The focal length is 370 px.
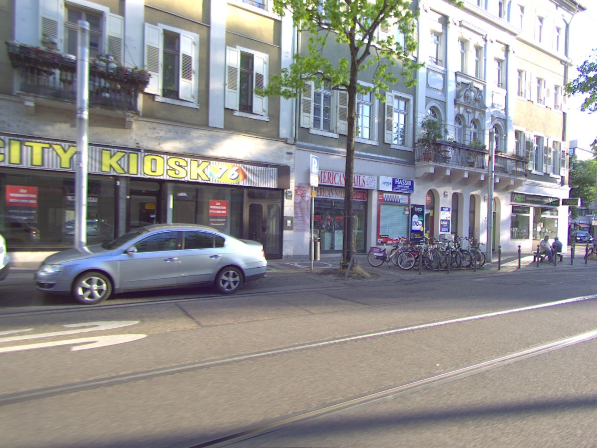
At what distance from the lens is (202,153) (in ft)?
41.9

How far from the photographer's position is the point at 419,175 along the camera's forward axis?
18.9m

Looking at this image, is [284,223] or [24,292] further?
[284,223]

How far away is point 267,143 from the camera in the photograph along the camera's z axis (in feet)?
46.5

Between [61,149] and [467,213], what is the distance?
20.6 metres

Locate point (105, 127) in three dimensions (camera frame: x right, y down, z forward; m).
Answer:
(-5.92, -2.83, 11.30)

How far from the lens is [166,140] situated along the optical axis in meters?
12.2

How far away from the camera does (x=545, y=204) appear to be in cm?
2564

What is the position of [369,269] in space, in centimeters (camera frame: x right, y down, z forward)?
(236, 145, 1226)

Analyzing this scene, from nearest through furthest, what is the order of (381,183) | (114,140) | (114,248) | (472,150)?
(114,248) < (114,140) < (381,183) < (472,150)

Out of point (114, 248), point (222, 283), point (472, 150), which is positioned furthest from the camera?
point (472, 150)

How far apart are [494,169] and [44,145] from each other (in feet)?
68.4

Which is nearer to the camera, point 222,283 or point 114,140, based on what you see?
point 222,283

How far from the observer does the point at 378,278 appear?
10682 mm

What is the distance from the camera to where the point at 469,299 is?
24.7 feet

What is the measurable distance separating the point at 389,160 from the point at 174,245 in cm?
1263

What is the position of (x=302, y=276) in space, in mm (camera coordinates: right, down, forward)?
(96, 1412, 10249)

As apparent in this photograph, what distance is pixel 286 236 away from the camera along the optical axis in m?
14.6

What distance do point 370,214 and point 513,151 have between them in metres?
10.5

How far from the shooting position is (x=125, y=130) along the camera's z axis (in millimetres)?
11585

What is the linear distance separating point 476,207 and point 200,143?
16504 millimetres

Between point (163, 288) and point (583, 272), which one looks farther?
point (583, 272)

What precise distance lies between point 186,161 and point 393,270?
308 inches
